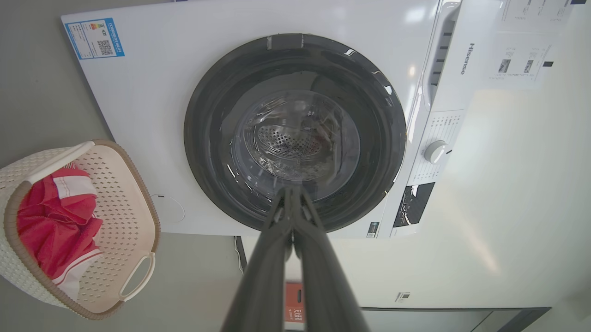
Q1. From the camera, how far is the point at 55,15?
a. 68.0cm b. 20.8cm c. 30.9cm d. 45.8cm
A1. d

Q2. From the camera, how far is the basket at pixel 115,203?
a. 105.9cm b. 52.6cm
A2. b

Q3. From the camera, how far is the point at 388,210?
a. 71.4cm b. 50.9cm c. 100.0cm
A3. a

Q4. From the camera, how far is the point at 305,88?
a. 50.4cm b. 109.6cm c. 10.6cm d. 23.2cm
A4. a

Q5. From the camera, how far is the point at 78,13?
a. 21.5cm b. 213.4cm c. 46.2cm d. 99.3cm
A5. c

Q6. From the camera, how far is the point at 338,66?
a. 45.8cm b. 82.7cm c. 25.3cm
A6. a

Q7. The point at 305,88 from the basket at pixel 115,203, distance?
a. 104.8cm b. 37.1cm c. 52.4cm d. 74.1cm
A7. c

